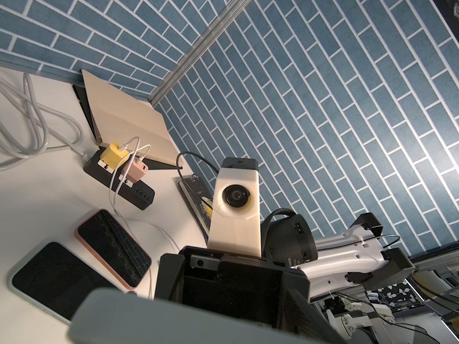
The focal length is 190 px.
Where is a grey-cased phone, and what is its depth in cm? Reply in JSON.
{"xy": [61, 277], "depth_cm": 28.1}
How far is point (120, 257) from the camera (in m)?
0.360
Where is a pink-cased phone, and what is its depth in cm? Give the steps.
Pixel: (113, 248)
Opposite edges: (87, 219), (143, 276)
Apparent size = sqrt((143 - 87)**2 + (276 - 219)**2) = 80 px
Actual size ~ 14.5 cm
Distance from the camera = focal length * actual size / apparent size = 190 * 14.5 / 80 = 34.4 cm
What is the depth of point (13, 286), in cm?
24.1
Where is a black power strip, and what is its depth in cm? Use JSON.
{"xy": [138, 197], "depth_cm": 44.2}
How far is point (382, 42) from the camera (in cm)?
56.2
